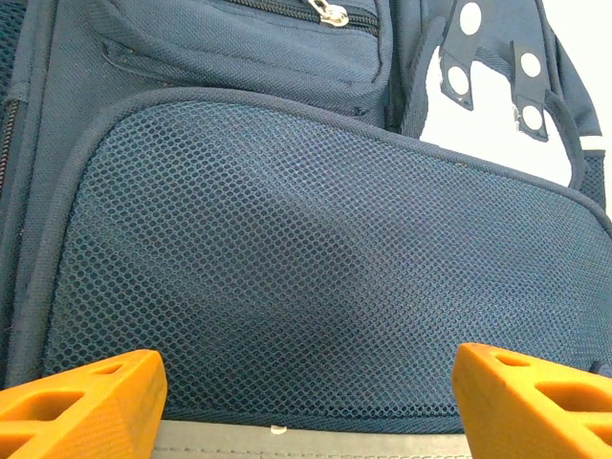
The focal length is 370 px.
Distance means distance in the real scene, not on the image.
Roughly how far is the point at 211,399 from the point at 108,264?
5.0 centimetres

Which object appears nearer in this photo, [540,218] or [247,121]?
[247,121]

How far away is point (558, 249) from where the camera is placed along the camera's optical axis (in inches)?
6.53

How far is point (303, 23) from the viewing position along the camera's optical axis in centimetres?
15.8

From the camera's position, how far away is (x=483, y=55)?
0.201 meters

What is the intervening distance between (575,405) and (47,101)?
0.560 feet

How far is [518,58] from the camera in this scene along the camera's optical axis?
21.3 centimetres

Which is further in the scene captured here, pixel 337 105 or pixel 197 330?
pixel 337 105

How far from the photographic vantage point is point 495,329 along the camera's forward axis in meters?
0.143

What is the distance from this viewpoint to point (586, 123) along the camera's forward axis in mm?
264

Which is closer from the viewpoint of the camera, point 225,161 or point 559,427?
point 559,427

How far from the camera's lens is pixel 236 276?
0.117m

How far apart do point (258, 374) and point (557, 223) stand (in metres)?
0.150

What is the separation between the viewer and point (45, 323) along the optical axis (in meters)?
0.102

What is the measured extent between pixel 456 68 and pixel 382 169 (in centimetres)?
8.8

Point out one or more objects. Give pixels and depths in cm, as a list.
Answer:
- closed zipped pocket (238, 37): 14.3 cm

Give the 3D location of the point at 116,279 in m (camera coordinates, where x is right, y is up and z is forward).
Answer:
(-0.053, -0.015, 0.107)

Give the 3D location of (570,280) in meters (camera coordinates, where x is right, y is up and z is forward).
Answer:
(0.120, -0.024, 0.164)
